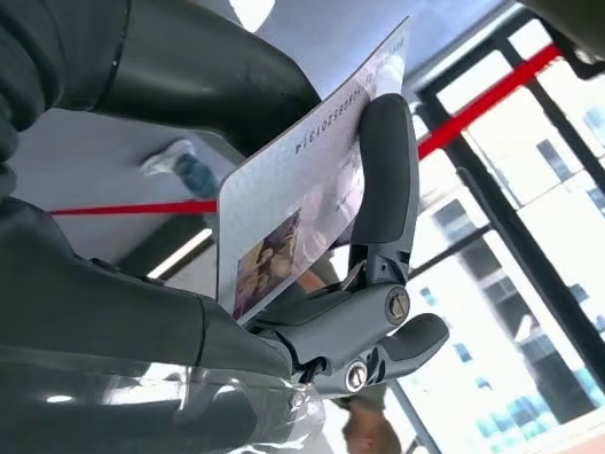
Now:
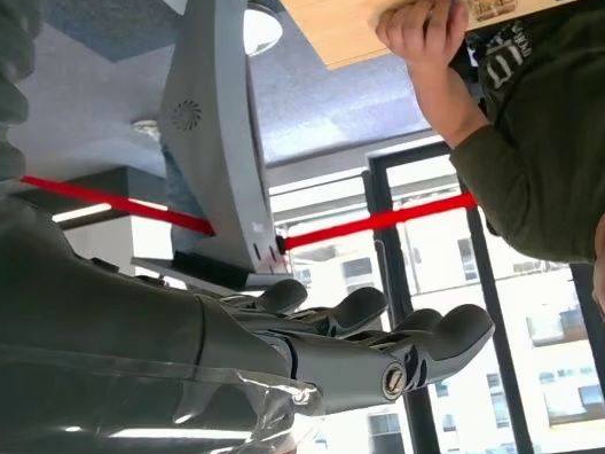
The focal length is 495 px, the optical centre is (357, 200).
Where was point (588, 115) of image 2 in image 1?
out of view
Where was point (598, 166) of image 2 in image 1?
out of view
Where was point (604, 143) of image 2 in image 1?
out of view
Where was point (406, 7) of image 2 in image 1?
out of view
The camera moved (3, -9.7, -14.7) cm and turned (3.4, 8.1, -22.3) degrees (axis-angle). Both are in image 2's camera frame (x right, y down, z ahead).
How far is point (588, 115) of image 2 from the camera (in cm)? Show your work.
In image 1: out of view, so can't triangulate
Estimated depth ≈ 82.4 cm
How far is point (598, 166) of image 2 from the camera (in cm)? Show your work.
In image 1: out of view, so can't triangulate
Estimated depth ≈ 81.0 cm
